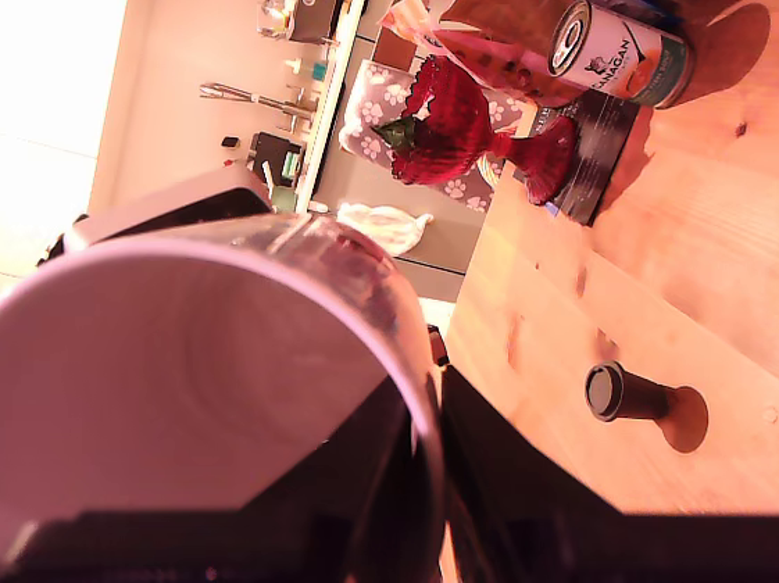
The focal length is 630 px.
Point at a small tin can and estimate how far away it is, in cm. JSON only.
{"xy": [610, 54], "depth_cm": 43.4}
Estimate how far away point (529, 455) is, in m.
0.092
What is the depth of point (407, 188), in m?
1.906
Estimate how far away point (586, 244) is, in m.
0.528
